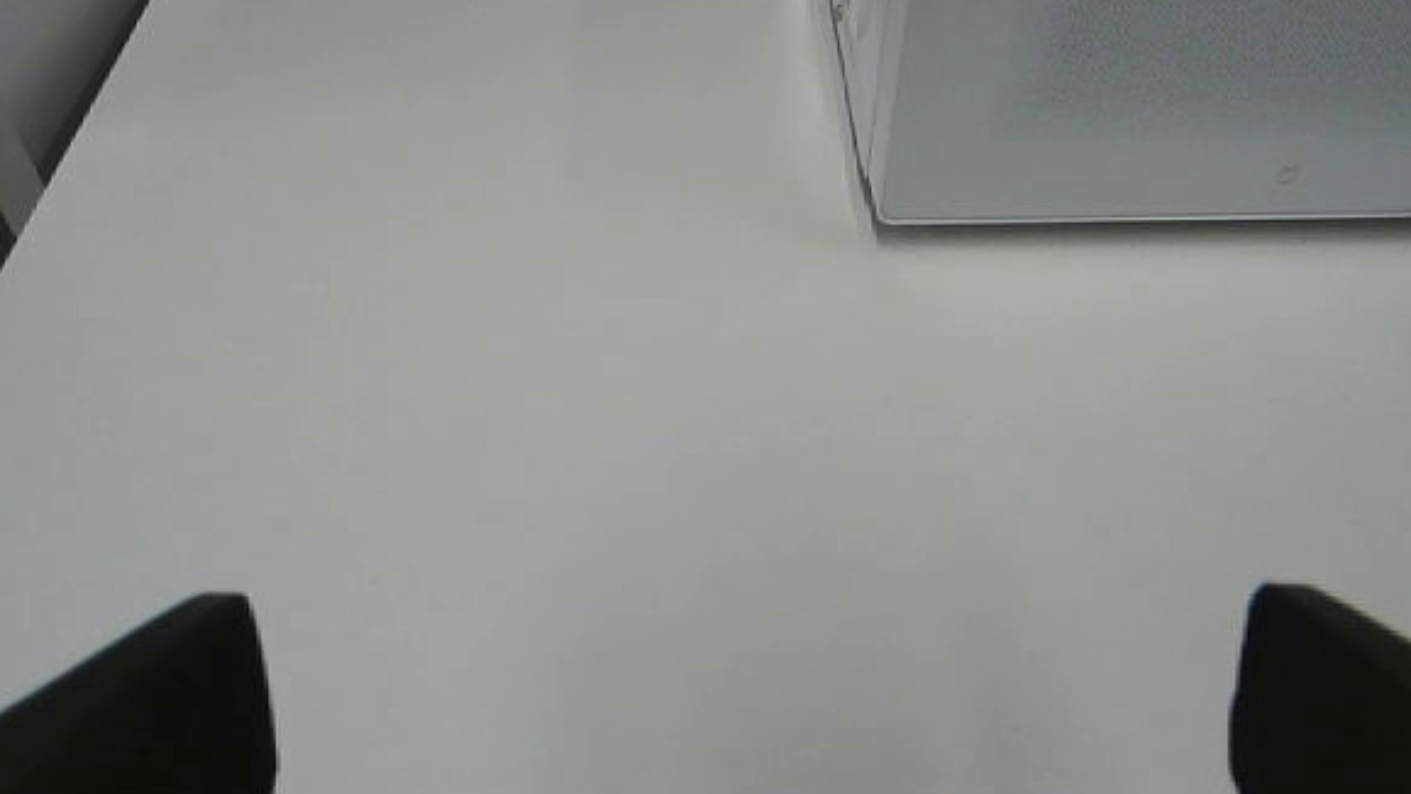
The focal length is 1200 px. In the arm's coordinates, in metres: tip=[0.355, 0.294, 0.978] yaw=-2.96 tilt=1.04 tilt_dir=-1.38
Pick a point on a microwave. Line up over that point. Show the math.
Microwave: at (1151, 50)
Going straight down, the gripper lands: below the image
Offset right in the image ~ 0.150 m
Offset up in the image ~ 0.323 m
Image right, in the arm's axes = (cos(yaw), sin(yaw)) = (cos(-2.96), sin(-2.96)) = (-0.984, -0.181)
Image up, in the arm's axes = (-sin(yaw), cos(yaw)) = (0.181, -0.984)
Move = offset right * image right + offset up * image up = 0.150 * (-0.984, -0.181) + 0.323 * (0.181, -0.984) = (-0.089, -0.345) m
New position = tip + move = (0.355, 0.294) + (-0.089, -0.345) = (0.266, -0.051) m
Distance to move = sqrt((-0.089)**2 + (-0.345)**2) = 0.356 m
Lined up before moving (within 0.02 m)? 0.356 >= 0.02, so no
